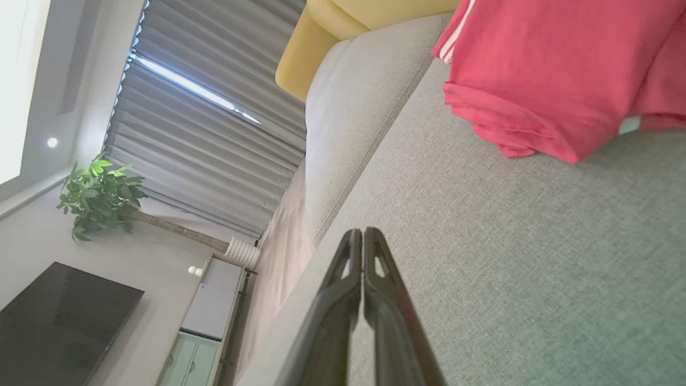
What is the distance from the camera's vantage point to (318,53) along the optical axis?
2590 mm

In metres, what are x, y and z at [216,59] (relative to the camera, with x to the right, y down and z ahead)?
(-1.303, -1.380, 3.360)

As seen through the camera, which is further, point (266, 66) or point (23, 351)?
point (266, 66)

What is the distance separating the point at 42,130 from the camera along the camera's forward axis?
2956 millimetres

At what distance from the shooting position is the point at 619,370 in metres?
0.099

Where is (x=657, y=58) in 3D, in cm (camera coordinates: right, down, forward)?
(12.3, -5.3, 11.4)

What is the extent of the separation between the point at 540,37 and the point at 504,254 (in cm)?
11.4

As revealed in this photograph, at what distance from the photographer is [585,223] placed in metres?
0.131

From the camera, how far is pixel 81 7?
2733 millimetres

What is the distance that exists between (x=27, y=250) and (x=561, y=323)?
3.605 metres

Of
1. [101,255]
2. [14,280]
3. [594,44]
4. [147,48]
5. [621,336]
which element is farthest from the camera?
[147,48]

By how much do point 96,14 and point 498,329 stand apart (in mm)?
4028

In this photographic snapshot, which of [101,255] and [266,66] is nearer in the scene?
[101,255]

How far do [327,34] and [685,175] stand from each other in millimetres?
2722

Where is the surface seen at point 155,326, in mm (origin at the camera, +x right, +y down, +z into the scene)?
(-1534, 1088, 2523)

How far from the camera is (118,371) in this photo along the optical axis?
82.93 inches

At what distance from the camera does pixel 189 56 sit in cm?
332.5

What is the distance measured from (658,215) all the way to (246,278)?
359.9 centimetres

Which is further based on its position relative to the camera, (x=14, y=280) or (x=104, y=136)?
(x=104, y=136)

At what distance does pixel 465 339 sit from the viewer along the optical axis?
157mm

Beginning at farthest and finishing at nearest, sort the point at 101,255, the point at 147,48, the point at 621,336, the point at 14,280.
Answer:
the point at 147,48 > the point at 101,255 > the point at 14,280 > the point at 621,336

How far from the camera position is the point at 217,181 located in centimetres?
388.4

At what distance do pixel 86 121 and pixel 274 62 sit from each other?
6.927ft
